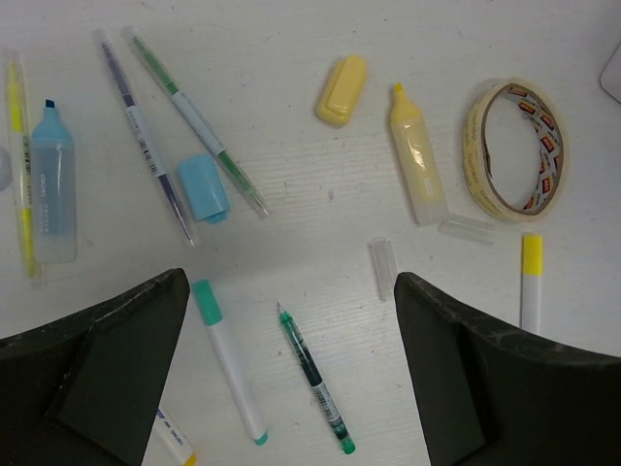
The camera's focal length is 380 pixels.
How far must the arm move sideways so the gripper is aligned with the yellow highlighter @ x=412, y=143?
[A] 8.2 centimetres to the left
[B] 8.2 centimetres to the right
[B] 8.2 centimetres to the right
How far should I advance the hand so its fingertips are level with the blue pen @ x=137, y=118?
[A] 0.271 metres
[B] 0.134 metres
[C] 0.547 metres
[B] 0.134 metres
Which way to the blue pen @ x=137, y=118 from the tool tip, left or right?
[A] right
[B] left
[B] left
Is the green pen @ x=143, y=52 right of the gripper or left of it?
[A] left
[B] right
[A] left
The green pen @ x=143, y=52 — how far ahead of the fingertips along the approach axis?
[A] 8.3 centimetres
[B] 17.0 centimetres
[B] 17.0 centimetres
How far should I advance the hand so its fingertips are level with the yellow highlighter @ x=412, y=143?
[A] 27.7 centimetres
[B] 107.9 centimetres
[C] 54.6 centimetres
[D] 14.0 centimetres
[D] 14.0 centimetres
